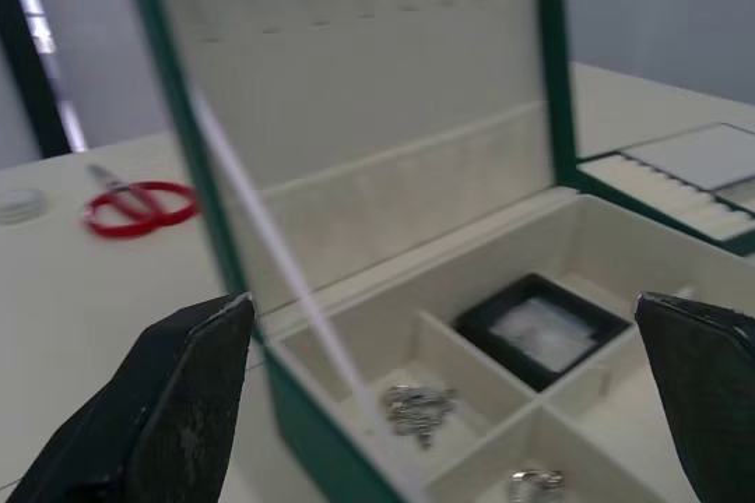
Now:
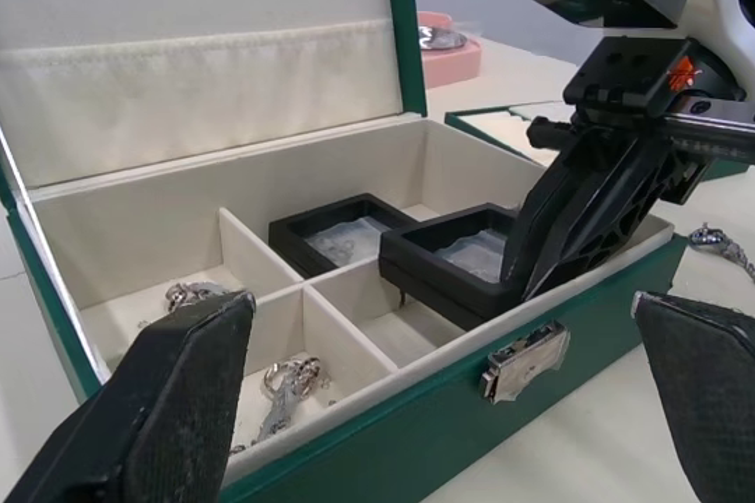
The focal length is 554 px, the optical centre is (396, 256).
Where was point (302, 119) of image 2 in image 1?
[472, 208]
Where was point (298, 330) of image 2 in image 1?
[531, 441]
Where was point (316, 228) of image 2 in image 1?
[495, 314]
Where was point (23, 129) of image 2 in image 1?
[260, 261]
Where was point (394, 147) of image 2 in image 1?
[556, 227]
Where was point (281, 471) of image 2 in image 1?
out of view
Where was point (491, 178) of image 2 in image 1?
[660, 260]
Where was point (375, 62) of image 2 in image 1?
[531, 144]
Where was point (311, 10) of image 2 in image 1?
[480, 106]
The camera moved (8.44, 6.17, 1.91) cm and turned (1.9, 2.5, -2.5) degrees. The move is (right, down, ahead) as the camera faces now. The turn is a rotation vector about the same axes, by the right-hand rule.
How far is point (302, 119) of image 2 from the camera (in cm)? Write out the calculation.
Match in image 1: (472, 208)
Lens distortion: small
Without the rotation = (472, 208) rotated by (-1.9, -2.5, 2.5) degrees = (449, 229)
Parallax in x = 449 − 302 = 147 px
Pixels from centre = 449 − 396 = 53 px
Depth = (focal length × move right − pixels from centre × move ahead) / parallax = (554 × 8.44 − 53 × 1.91) / 147 = (4675.76 − 101.23) / 147 = 4574.53 / 147 = 31.1 cm
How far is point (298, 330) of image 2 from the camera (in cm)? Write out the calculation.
Match in image 1: (531, 441)
Lens distortion: small
Without the rotation = (531, 441) rotated by (-1.9, -2.5, 2.5) degrees = (499, 465)
Parallax in x = 499 − 298 = 201 px
Pixels from centre = 499 − 396 = 103 px
Depth = (focal length × move right − pixels from centre × move ahead) / parallax = (554 × 8.44 − 103 × 1.91) / 201 = (4675.76 − 196.73) / 201 = 4479.03 / 201 = 22.3 cm
